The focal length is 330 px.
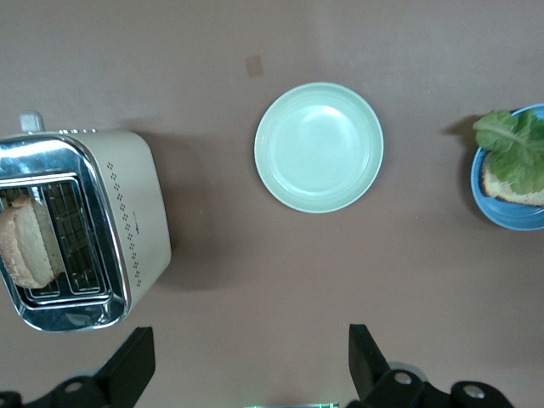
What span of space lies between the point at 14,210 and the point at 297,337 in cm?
48.6

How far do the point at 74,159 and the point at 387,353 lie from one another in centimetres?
60.7

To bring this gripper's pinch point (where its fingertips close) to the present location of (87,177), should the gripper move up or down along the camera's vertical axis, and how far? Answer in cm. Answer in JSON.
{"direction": "up", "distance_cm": 9.7}

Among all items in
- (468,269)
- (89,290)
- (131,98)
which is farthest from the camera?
(468,269)

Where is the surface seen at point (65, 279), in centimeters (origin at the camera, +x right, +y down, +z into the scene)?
(-25.9, 8.9, 40.6)

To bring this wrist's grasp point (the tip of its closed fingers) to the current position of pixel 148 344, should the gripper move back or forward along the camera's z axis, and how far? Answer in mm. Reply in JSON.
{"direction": "back", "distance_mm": 20}

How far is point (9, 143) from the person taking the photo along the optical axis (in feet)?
1.188

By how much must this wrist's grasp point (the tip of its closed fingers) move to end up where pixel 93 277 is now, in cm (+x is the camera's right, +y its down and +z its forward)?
(-21.7, 2.6, 24.8)

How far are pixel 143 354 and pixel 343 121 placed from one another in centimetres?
45.6

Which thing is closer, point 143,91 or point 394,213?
point 143,91

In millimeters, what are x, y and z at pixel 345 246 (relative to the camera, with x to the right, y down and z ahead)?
(123, 67, 574)

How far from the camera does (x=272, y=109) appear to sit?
0.503 meters

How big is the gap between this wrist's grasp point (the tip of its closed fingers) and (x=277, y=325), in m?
0.479

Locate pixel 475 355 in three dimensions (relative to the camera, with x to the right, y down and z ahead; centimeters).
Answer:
(38.1, 28.1, 62.0)

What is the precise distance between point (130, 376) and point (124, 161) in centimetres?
36.8

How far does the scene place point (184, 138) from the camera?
536 millimetres

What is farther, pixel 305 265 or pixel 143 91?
pixel 305 265

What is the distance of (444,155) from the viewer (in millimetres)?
532

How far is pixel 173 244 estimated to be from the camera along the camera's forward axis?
58.2 centimetres

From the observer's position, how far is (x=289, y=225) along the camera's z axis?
0.568 meters

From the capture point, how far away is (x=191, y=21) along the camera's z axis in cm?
49.3

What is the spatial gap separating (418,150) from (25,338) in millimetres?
806

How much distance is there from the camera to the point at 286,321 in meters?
0.614

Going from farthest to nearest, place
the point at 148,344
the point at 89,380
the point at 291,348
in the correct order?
the point at 291,348, the point at 148,344, the point at 89,380

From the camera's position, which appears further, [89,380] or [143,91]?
[143,91]

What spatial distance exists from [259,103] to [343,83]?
134mm

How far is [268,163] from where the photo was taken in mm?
528
